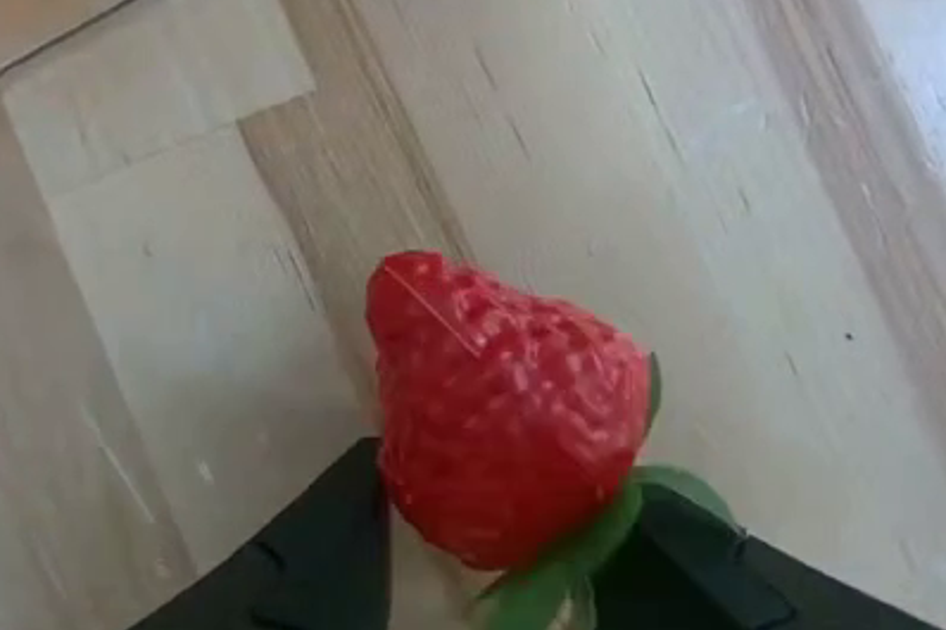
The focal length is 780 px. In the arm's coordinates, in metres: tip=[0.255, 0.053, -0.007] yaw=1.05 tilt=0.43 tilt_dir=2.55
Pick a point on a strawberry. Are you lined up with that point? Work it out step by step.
Strawberry: at (507, 412)
Spot straight below the gripper: (495, 473)
Offset right in the picture ~ -0.002 m
Offset up in the picture ~ 0.009 m
Picture right, in the arm's axes = (cos(yaw), sin(yaw)) = (cos(1.05), sin(1.05)) = (0.498, 0.867)
Picture up, in the arm's axes = (-sin(yaw), cos(yaw)) = (-0.867, 0.498)
Move = offset right * picture right + offset up * picture up = -0.002 * (0.498, 0.867) + 0.009 * (-0.867, 0.498) = (-0.009, 0.003) m
Target = tip + move = (0.255, 0.053) + (-0.009, 0.003) = (0.246, 0.056) m
Length of the move = sqrt((-0.009)**2 + 0.003**2) = 0.009 m
Lined up (within 0.02 m)? 0.009 < 0.02, so yes
